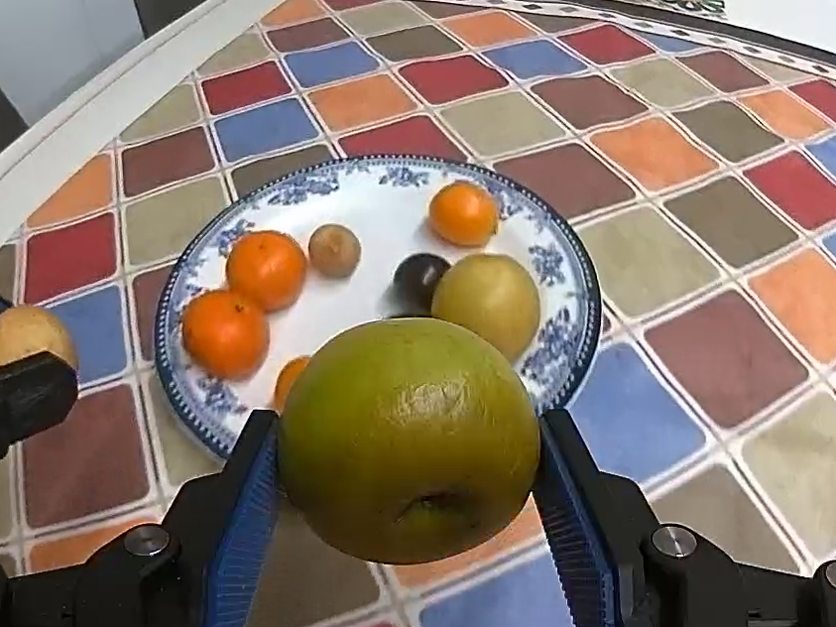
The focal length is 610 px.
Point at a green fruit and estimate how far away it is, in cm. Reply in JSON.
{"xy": [413, 442], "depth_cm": 9.0}
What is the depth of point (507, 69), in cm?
47.0
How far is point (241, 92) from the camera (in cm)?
47.2
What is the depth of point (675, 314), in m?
0.29
